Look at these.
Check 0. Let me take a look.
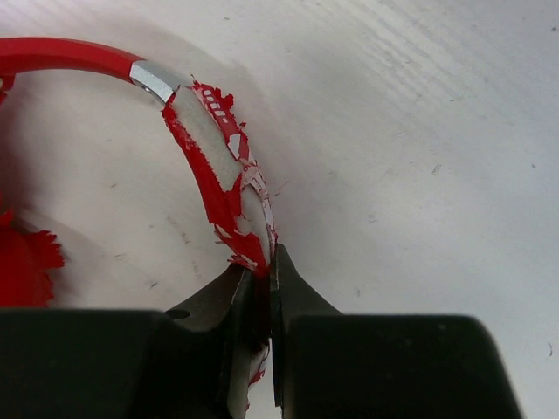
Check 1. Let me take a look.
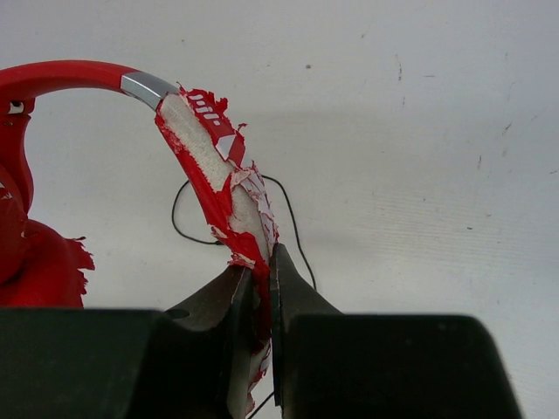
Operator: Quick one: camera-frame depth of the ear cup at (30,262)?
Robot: 0.154 meters
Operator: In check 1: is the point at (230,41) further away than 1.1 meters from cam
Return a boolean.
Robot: false
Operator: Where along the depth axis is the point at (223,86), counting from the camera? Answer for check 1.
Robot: 0.469 meters
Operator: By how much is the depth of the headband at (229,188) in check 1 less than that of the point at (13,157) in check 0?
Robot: 0.045 meters
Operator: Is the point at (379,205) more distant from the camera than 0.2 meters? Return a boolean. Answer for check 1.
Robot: true
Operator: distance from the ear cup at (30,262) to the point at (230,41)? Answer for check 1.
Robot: 0.420 meters
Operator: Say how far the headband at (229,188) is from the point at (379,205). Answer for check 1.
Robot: 0.294 meters
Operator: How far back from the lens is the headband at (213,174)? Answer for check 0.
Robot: 0.107 meters
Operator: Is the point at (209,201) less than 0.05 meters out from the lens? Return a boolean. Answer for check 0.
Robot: false
